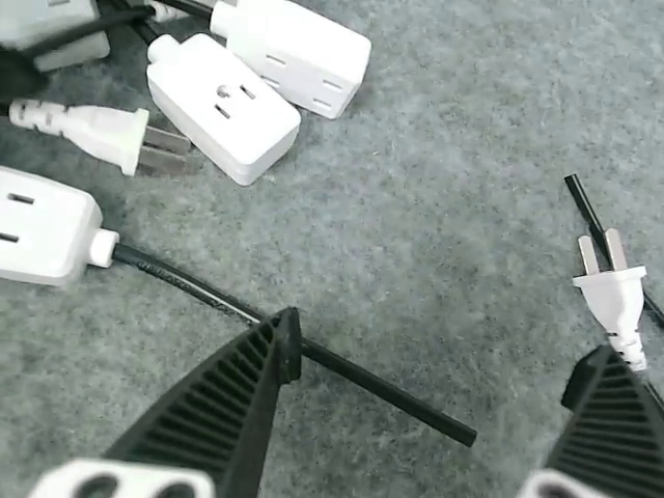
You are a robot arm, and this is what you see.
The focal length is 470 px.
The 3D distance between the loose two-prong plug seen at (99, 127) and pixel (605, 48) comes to 9.6 inches.
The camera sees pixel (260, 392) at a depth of 3.9 inches.
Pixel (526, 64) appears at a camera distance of 8.9 inches.
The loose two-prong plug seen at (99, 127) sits 5.8 inches from the camera.
